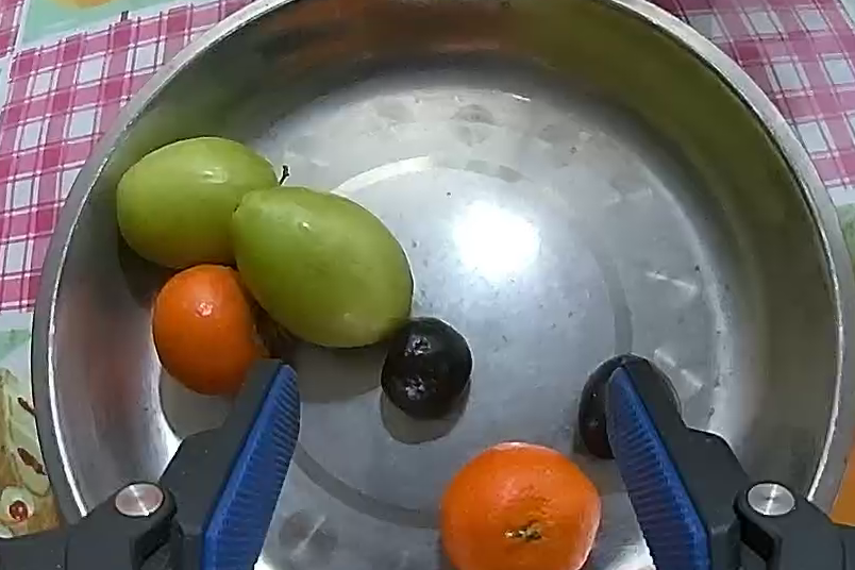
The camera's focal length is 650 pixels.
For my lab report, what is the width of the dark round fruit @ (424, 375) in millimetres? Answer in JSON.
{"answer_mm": 23}

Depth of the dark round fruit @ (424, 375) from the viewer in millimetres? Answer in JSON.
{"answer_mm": 163}

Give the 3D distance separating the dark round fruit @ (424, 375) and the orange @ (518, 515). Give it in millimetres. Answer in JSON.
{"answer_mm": 44}

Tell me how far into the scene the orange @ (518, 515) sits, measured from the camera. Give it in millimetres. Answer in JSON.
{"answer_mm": 138}

